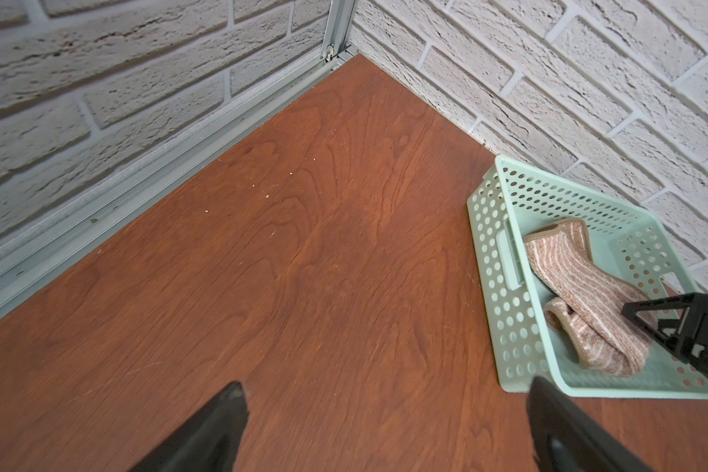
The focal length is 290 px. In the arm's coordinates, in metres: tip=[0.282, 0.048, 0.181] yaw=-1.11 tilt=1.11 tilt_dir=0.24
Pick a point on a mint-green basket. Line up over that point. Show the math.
Mint-green basket: at (497, 272)
Spot straight below the gripper: (303, 411)
Offset right in the image ≈ 0.192 m
Offset up in the image ≈ 0.128 m
Image right, in the arm's axes = (cos(yaw), sin(yaw)) = (cos(-1.11), sin(-1.11)) = (0.445, -0.896)
Image up, in the arm's axes = (-sin(yaw), cos(yaw)) = (0.896, 0.445)
Move = offset right × image right + offset up × image up = 0.192 × (0.445, -0.896) + 0.128 × (0.896, 0.445) = (0.200, -0.115) m
New position = tip + move = (0.282, 0.048) + (0.200, -0.115) = (0.482, -0.067) m
Distance to move = √(0.200² + (-0.115)²) = 0.231 m
Already lined up (within 0.02 m)? 0.231 ≥ 0.02, so no
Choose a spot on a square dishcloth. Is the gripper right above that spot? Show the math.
Square dishcloth: at (581, 299)
Spot straight below the gripper: (303, 411)
Offset right in the image ≈ 0.319 m
Offset up in the image ≈ 0.114 m
Image right, in the arm's axes = (cos(yaw), sin(yaw)) = (cos(-1.11), sin(-1.11)) = (0.445, -0.896)
Image up, in the arm's axes = (-sin(yaw), cos(yaw)) = (0.896, 0.445)
Move = offset right × image right + offset up × image up = 0.319 × (0.445, -0.896) + 0.114 × (0.896, 0.445) = (0.244, -0.235) m
New position = tip + move = (0.282, 0.048) + (0.244, -0.235) = (0.526, -0.187) m
Distance to move = √(0.244² + (-0.235)²) = 0.339 m
Lined up (within 0.02 m)? 0.339 ≥ 0.02, so no
